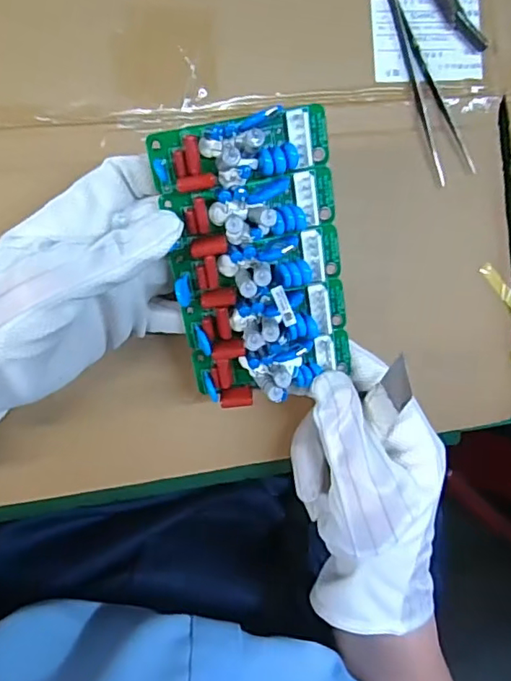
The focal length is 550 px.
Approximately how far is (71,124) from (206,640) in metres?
0.29

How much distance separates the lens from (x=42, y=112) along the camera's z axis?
28.3cm

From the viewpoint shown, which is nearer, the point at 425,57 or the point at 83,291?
the point at 83,291

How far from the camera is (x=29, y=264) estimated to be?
21.3cm

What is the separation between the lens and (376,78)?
0.32 m

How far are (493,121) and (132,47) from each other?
222 mm

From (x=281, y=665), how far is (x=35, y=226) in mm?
271

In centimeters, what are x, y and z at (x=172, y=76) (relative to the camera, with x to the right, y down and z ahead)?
(-4.6, -14.6, 29.6)

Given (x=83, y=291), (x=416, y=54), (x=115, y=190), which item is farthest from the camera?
(x=416, y=54)

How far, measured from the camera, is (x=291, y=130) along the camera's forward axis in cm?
23.2

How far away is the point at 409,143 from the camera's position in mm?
333

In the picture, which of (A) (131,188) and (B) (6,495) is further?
(B) (6,495)

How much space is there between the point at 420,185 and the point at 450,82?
0.213ft

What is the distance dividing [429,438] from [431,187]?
6.13 inches

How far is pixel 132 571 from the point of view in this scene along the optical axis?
37.7 cm

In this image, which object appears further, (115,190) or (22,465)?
(22,465)

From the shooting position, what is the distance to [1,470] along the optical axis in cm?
29.5

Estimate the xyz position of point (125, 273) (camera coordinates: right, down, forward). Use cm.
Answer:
(-5.4, -2.8, 22.5)

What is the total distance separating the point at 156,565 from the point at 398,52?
1.191 feet

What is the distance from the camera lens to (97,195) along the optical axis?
0.789 ft

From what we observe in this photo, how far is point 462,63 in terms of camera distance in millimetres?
334

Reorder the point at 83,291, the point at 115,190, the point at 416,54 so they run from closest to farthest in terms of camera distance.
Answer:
the point at 83,291, the point at 115,190, the point at 416,54

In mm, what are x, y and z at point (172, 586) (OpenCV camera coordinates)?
(-57, 167, 381)
